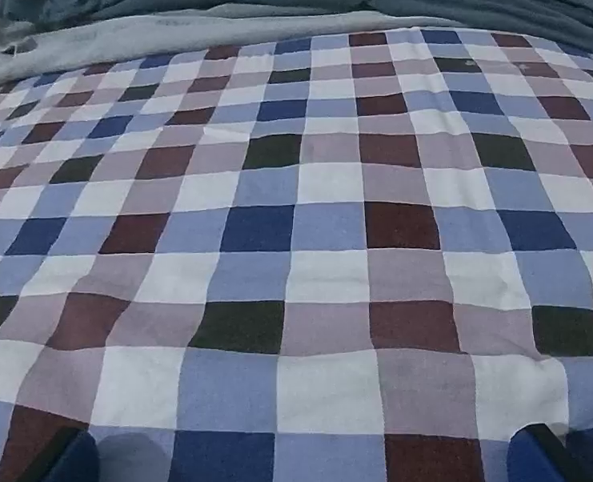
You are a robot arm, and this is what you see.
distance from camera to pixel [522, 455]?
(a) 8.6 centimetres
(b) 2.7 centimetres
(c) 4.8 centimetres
a
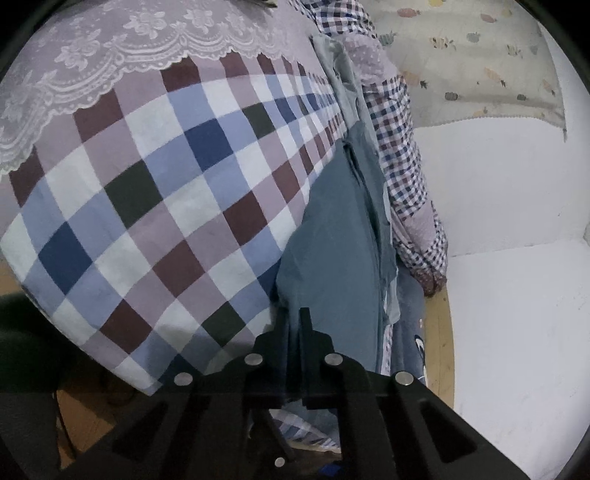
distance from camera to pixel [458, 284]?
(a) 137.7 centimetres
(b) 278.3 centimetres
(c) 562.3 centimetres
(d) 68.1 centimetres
a
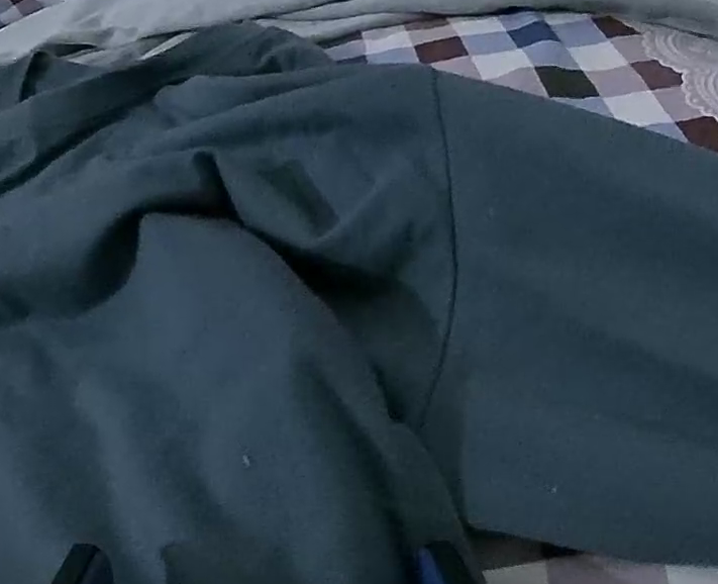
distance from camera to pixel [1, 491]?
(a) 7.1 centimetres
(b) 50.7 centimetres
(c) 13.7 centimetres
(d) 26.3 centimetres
c
